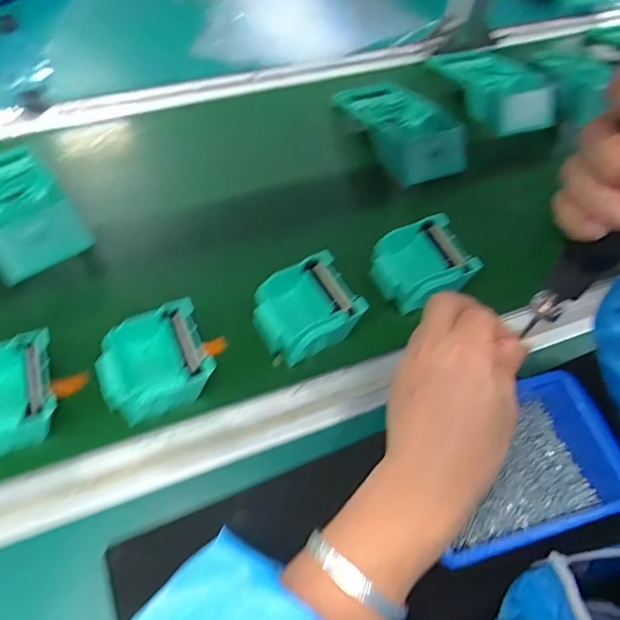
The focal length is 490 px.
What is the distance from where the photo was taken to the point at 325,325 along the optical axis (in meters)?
0.408

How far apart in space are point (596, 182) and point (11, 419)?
39.4 cm

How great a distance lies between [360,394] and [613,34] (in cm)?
83.8

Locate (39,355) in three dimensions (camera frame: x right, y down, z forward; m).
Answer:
(-0.212, 0.036, 0.381)

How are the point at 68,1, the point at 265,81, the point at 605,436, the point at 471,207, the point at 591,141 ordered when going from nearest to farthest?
the point at 591,141
the point at 605,436
the point at 471,207
the point at 265,81
the point at 68,1

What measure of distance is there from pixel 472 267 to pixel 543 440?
6.30 inches

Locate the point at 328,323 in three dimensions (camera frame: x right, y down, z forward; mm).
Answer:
(16, 12, 408)

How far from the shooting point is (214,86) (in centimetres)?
63.6

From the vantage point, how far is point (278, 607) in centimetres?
22.6

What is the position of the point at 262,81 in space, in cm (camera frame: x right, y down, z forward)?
(-6.5, -31.3, 66.5)

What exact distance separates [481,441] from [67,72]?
38.48 inches

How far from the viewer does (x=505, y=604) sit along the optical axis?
0.280 m

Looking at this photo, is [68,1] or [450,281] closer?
[450,281]

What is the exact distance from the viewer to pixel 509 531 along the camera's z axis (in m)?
0.330

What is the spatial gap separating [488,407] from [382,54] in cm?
59.3

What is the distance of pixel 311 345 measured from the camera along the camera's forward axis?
0.415 meters

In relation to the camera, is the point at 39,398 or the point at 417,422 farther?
the point at 39,398

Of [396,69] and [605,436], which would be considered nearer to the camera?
[605,436]

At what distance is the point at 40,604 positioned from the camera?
323 mm

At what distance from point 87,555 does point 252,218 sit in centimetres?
32.7

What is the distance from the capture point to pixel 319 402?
40.1 centimetres

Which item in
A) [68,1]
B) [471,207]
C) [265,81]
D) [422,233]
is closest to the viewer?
[422,233]

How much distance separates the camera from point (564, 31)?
0.790 meters
